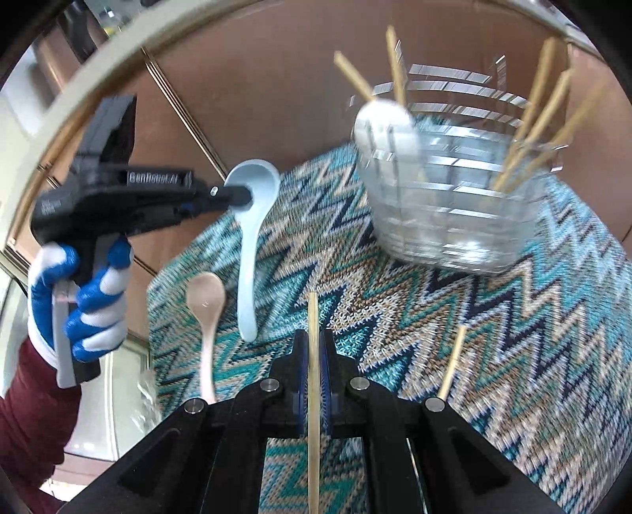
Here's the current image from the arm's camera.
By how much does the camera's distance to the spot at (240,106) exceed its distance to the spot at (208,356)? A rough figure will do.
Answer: ~8 centimeters
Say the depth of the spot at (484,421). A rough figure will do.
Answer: ~11 centimeters
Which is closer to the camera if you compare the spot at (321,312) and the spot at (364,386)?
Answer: the spot at (364,386)
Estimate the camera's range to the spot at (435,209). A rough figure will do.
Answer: ~15 centimeters
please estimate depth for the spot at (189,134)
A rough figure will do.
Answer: ~28 centimeters
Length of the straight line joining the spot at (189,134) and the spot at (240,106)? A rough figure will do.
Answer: ~9 centimeters
